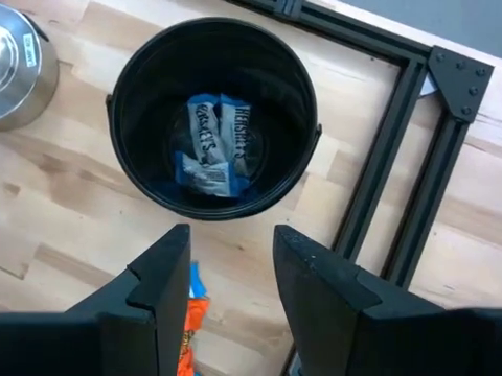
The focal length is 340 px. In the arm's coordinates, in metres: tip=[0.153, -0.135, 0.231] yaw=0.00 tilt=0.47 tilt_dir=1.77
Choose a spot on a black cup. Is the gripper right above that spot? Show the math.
Black cup: pixel (158, 115)
Where the gripper would land: (243, 228)
Offset right in the picture ≈ -0.082 m
Offset up in the picture ≈ 0.109 m
Picture right, in the arm's axes = (cos(yaw), sin(yaw)) = (cos(0.00), sin(0.00)) = (1.000, 0.000)
Picture up, in the arm's axes = (-sin(yaw), cos(yaw)) = (0.000, 1.000)
Move = offset right × picture right + offset up × picture up = -0.082 × (1.000, 0.000) + 0.109 × (0.000, 1.000) = (-0.082, 0.109) m
Goal = tip + move = (0.153, -0.135) + (-0.082, 0.109) = (0.071, -0.026) m
Distance to move = √((-0.082)² + 0.109²) = 0.136 m
Lined up (within 0.02 m)? 0.136 ≥ 0.02, so no
